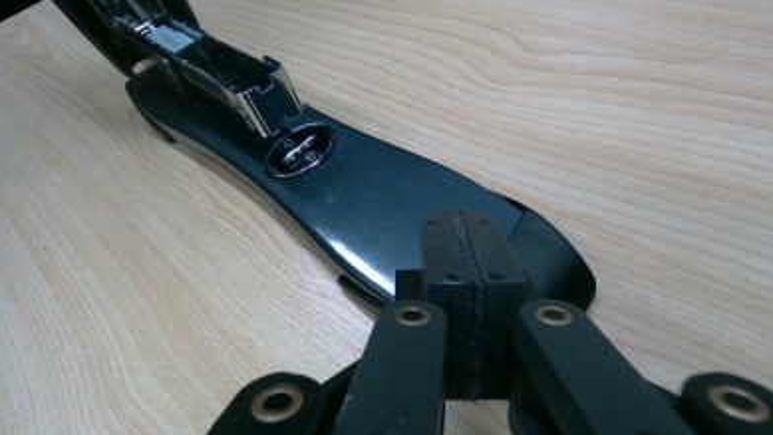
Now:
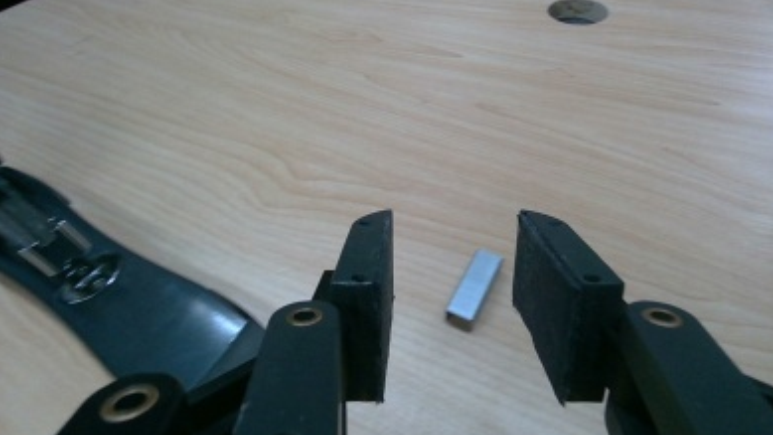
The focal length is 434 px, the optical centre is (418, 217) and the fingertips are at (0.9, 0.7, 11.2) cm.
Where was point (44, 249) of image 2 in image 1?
[259, 100]
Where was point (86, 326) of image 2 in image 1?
[297, 203]
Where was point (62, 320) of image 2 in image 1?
[267, 197]
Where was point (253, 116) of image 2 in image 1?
out of view
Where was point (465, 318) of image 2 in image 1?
out of view
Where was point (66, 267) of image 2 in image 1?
[275, 132]
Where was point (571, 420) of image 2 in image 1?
out of view
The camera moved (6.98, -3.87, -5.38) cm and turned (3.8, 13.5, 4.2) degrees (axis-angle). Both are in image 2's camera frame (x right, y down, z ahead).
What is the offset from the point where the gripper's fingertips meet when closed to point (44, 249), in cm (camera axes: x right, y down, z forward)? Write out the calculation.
Same point in image 1: (259, 100)
Lens distortion: small
With the camera's turn undone = (259, 100) rotated by (-3.8, -13.5, -4.2) degrees = (125, 135)
Disparity in y = 135 − 249 = -114 px
Pixels from centre = 135 − 217 = -82 px
Depth = (focal length × move down − pixels from centre × move ahead) ÷ disparity = (434 × (-3.87) − (-82) × (-5.38)) ÷ (-114) = (-1679.58 − 441.16) ÷ (-114) = -2120.74 ÷ (-114) = 18.6 cm
Right of the camera ≈ -16.2 cm
Down from the camera ≈ 1.4 cm
Offset = (right, down, depth) − fingertips = (-16.2, 1.4, 18.6) − (0.9, 0.7, 11.2) = (-17.1, 0.7, 7.4) cm
Between the fingers? no
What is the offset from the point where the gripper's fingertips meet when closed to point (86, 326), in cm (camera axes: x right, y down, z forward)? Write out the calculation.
Same point in image 1: (297, 203)
Lens distortion: small
With the camera's turn undone = (297, 203) rotated by (-3.8, -13.5, -4.2) degrees = (177, 246)
Disparity in x = 177 − 86 = 91 px
Pixels from centre = 177 − 418 = -241 px
Depth = (focal length × move right − pixels from centre × move ahead) ÷ disparity = (434 × 6.98 − (-241) × (-5.38)) ÷ 91 = (3029.32 − 1296.58) ÷ 91 = 1732.74 ÷ 91 = 19.0 cm
Right of the camera ≈ -14.7 cm
Down from the camera ≈ 4.8 cm
Offset = (right, down, depth) − fingertips = (-14.7, 4.8, 19.0) − (0.9, 0.7, 11.2) = (-15.6, 4.1, 7.8) cm
Between the fingers? no
